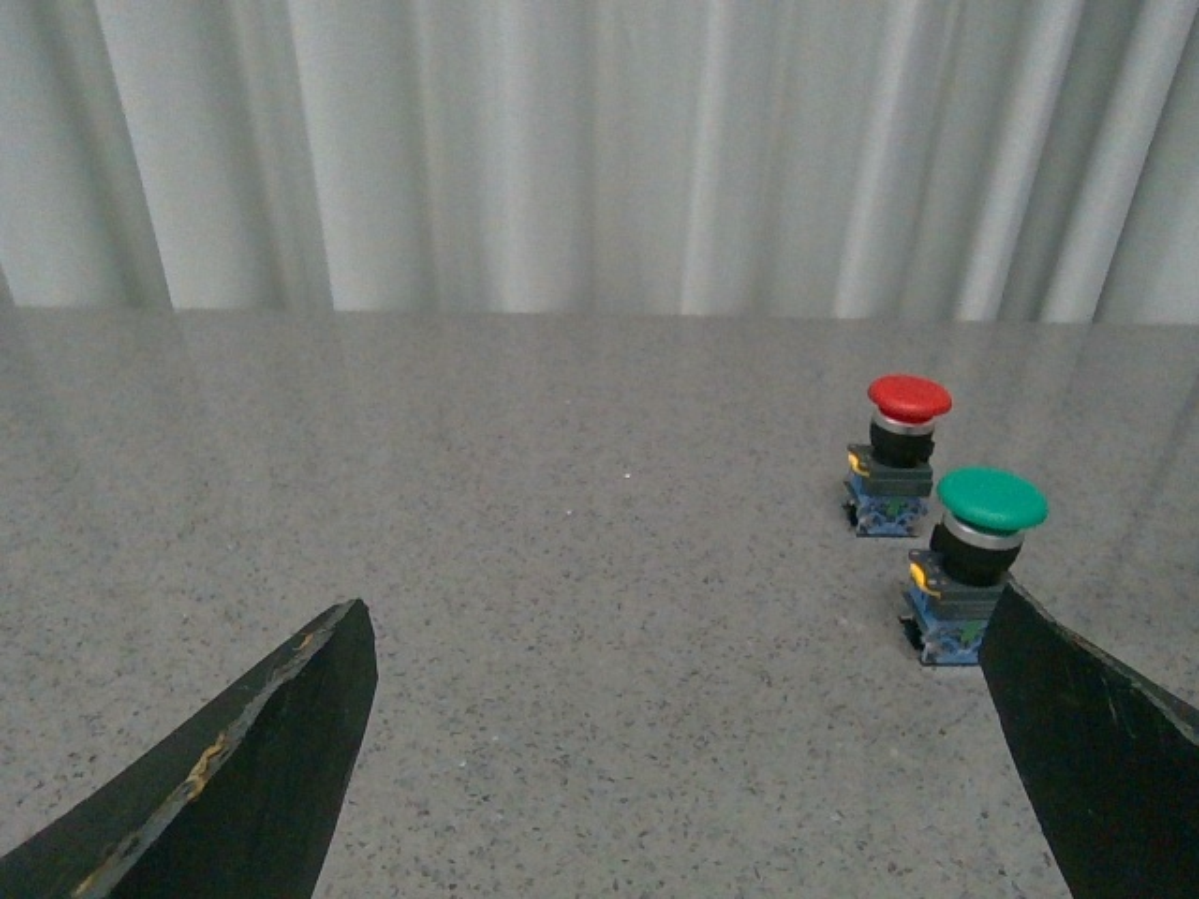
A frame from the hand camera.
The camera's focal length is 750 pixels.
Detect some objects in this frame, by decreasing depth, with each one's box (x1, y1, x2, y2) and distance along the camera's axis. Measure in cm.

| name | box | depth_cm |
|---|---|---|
| red push button | [867, 375, 952, 425] | 34.8 |
| green push button | [937, 468, 1049, 534] | 27.2 |

